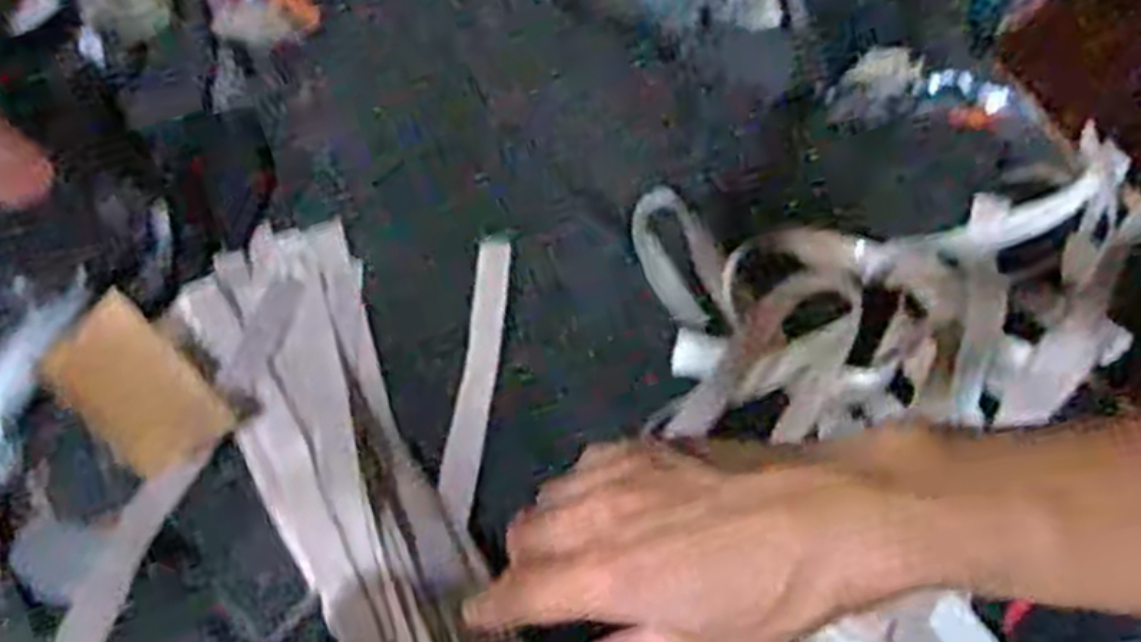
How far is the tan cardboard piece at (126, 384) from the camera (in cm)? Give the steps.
Endpoints: (78, 321), (206, 450)
Physical size ≈ 14.0 cm
Size in the image = √((206 - 78)² + (450 - 321)²) = 182 px
Focal length ≈ 1130 px
Depth = focal length × physical size / size in the image = 1130 × 14.0 / 182 = 86.9 cm
